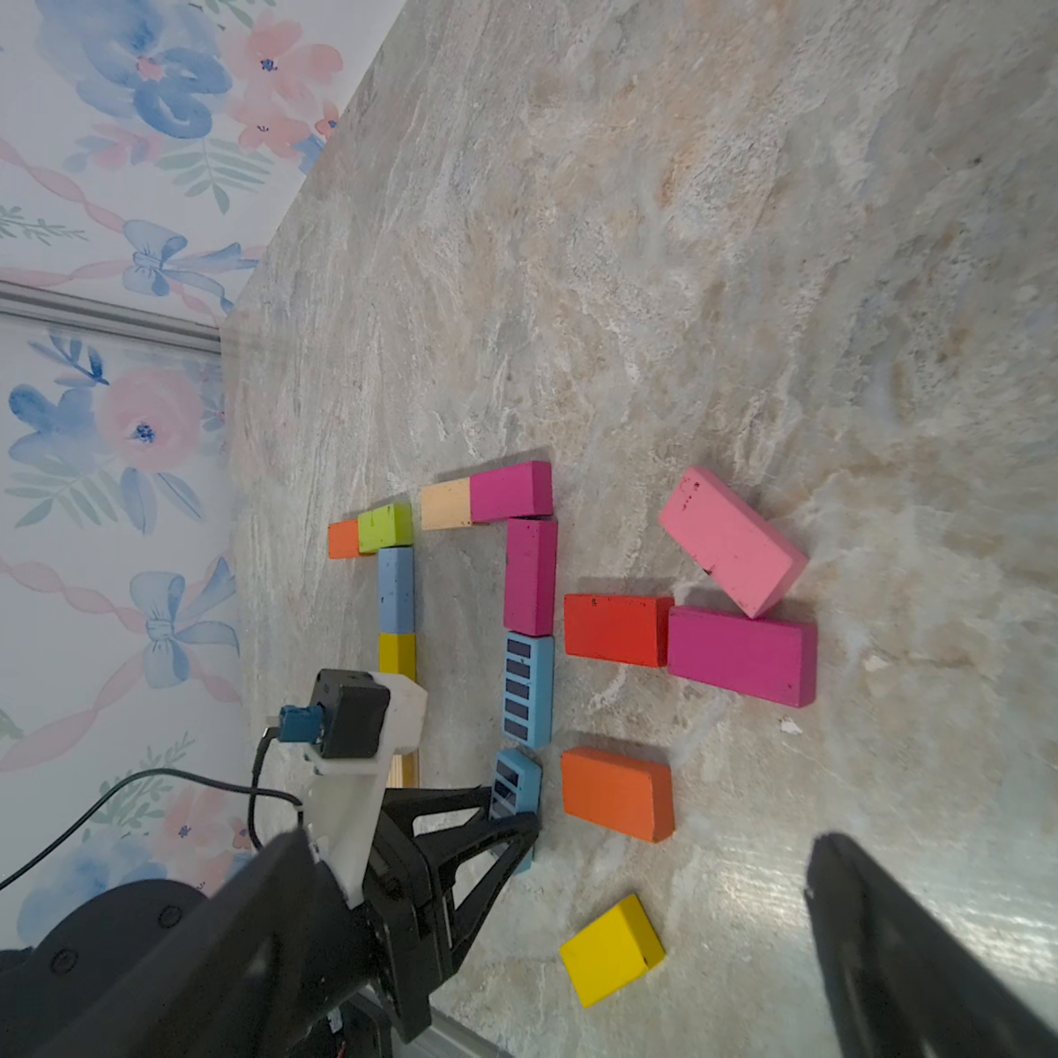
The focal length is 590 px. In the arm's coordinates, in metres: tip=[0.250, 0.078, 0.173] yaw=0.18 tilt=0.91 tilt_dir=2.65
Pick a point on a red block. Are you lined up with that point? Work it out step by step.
Red block: pixel (617, 626)
Spot straight below the gripper: (908, 702)
Offset right in the image ≈ -0.123 m
Offset up in the image ≈ 0.017 m
Image right, in the arm's axes = (cos(yaw), sin(yaw)) = (cos(0.18), sin(0.18)) = (0.984, 0.179)
Image up, in the arm's axes = (-sin(yaw), cos(yaw)) = (-0.179, 0.984)
Move = offset right × image right + offset up × image up = -0.123 × (0.984, 0.179) + 0.017 × (-0.179, 0.984) = (-0.124, -0.005) m
New position = tip + move = (0.250, 0.078) + (-0.124, -0.005) = (0.126, 0.073) m
Length of the move = √((-0.124)² + (-0.005)²) = 0.124 m
Lined up (within 0.02 m)? 0.124 ≥ 0.02, so no
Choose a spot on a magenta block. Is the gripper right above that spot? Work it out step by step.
Magenta block: pixel (758, 659)
Spot straight below the gripper: (908, 702)
Offset right in the image ≈ -0.049 m
Offset up in the image ≈ 0.010 m
Image right, in the arm's axes = (cos(yaw), sin(yaw)) = (cos(0.18), sin(0.18)) = (0.984, 0.179)
Image up, in the arm's axes = (-sin(yaw), cos(yaw)) = (-0.179, 0.984)
Move = offset right × image right + offset up × image up = -0.049 × (0.984, 0.179) + 0.010 × (-0.179, 0.984) = (-0.050, 0.001) m
New position = tip + move = (0.250, 0.078) + (-0.050, 0.001) = (0.200, 0.079) m
Length of the move = √((-0.050)² + 0.001²) = 0.050 m
Lined up (within 0.02 m)? 0.050 ≥ 0.02, so no
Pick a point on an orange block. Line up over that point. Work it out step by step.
Orange block: pixel (617, 791)
Spot straight below the gripper: (908, 702)
Offset right in the image ≈ -0.124 m
Offset up in the image ≈ -0.058 m
Image right, in the arm's axes = (cos(yaw), sin(yaw)) = (cos(0.18), sin(0.18)) = (0.984, 0.179)
Image up, in the arm's axes = (-sin(yaw), cos(yaw)) = (-0.179, 0.984)
Move = offset right × image right + offset up × image up = -0.124 × (0.984, 0.179) + (-0.058) × (-0.179, 0.984) = (-0.112, -0.079) m
New position = tip + move = (0.250, 0.078) + (-0.112, -0.079) = (0.138, -0.001) m
Length of the move = √((-0.112)² + (-0.079)²) = 0.137 m
Lined up before the move (within 0.02 m)? 0.137 ≥ 0.02, so no
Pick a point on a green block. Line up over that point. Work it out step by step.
Green block: pixel (388, 526)
Spot straight below the gripper: (908, 702)
Offset right in the image ≈ -0.353 m
Offset up in the image ≈ 0.070 m
Image right, in the arm's axes = (cos(yaw), sin(yaw)) = (cos(0.18), sin(0.18)) = (0.984, 0.179)
Image up, in the arm's axes = (-sin(yaw), cos(yaw)) = (-0.179, 0.984)
Move = offset right × image right + offset up × image up = -0.353 × (0.984, 0.179) + 0.070 × (-0.179, 0.984) = (-0.360, 0.006) m
New position = tip + move = (0.250, 0.078) + (-0.360, 0.006) = (-0.110, 0.084) m
Length of the move = √((-0.360)² + 0.006²) = 0.360 m
Lined up before the move (within 0.02 m)? 0.360 ≥ 0.02, so no
